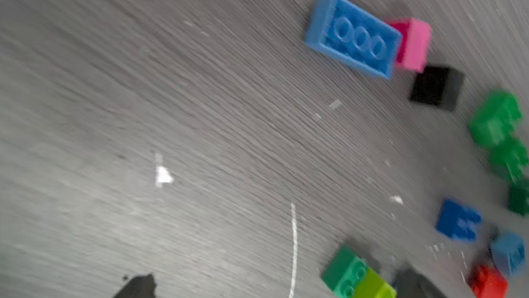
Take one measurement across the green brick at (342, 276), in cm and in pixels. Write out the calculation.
Actual size ~ 3.1 cm
Edge pixels: (333, 291), (357, 256)
Size in pixels = sqrt((357 - 333)**2 + (291 - 256)**2) = 42 px
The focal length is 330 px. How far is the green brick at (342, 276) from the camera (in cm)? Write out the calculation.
Distance = focal length * actual size / size in pixels = 330 * 3.1 / 42 = 24.4 cm
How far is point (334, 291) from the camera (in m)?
0.25
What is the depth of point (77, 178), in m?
0.17
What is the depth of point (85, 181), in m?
0.18
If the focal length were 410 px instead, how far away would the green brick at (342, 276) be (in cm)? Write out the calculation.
Distance = focal length * actual size / size in pixels = 410 * 3.1 / 42 = 30.3 cm
